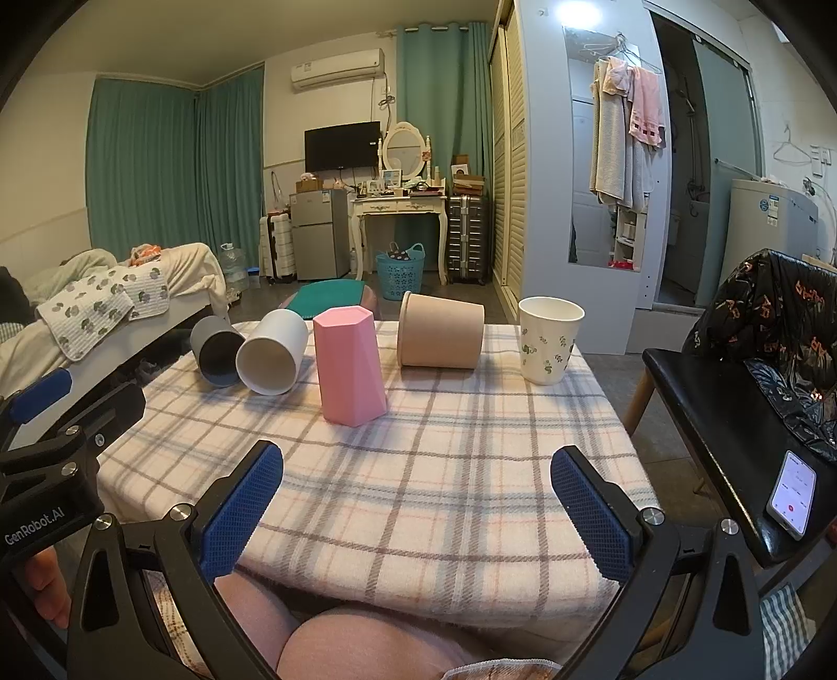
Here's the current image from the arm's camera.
Turn the picture upside down. Is the paper cup at pixel [550, 322] now to the right or left of the pink hexagonal cup at pixel [353, 397]?
left
Shifting my gaze from the paper cup at pixel [550, 322] to the pink hexagonal cup at pixel [353, 397] in this shot, do my eyes move left or right?
left
